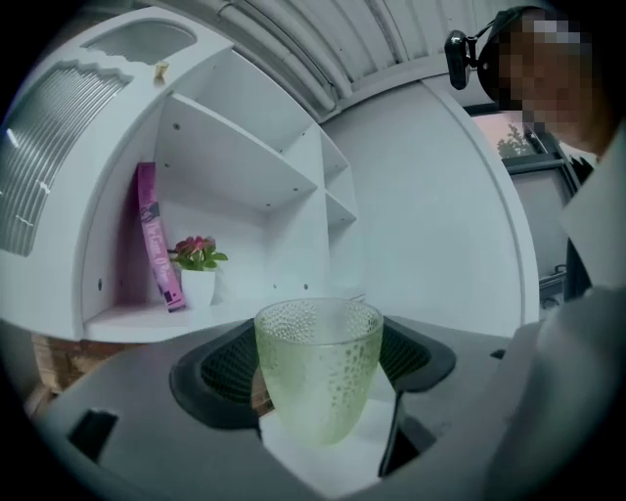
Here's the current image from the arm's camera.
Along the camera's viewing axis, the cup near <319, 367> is 5.3 cm out.
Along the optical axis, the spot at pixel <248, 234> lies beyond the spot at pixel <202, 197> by 11.0 cm.
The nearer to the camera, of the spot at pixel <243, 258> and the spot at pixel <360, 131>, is the spot at pixel <243, 258>.
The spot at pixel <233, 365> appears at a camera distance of 5.5 cm.
